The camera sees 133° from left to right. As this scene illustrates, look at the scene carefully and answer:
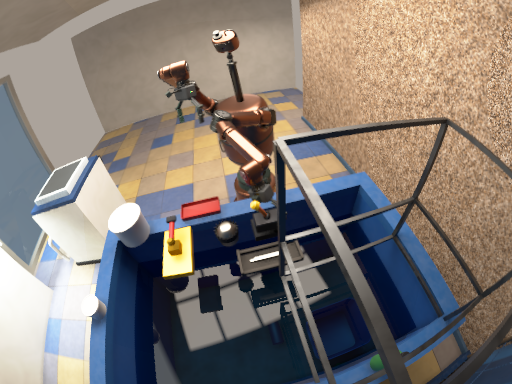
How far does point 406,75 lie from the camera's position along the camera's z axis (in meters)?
1.284

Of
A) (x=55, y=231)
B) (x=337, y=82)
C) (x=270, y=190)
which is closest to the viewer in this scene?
(x=270, y=190)

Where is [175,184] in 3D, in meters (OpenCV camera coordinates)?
(-1.070, -0.100, 2.799)

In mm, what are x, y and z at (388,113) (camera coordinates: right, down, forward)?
(1198, -710, 1659)

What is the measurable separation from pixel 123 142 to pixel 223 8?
11.975 ft

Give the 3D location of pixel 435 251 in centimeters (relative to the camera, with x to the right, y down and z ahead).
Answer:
(150.1, 49.8, 136.9)

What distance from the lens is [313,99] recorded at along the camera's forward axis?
3143 millimetres

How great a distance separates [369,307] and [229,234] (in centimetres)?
78.6

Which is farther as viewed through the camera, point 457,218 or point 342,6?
point 342,6

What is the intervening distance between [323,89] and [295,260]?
2.625 meters

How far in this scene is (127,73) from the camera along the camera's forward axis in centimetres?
401.1

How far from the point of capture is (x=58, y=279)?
177.0 cm

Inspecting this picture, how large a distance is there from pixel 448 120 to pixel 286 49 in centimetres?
514.3

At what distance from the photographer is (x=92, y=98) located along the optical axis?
4.082m

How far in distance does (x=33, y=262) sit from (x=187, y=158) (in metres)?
2.620

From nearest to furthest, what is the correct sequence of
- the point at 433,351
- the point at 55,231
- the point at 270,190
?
the point at 270,190 → the point at 433,351 → the point at 55,231

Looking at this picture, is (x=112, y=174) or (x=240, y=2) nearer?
(x=112, y=174)

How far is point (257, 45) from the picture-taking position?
4.341 metres

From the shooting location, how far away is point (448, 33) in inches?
29.25

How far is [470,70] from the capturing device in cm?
71.8

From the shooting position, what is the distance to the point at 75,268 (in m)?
1.896

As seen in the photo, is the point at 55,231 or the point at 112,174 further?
the point at 112,174

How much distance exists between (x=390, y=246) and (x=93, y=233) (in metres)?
2.371
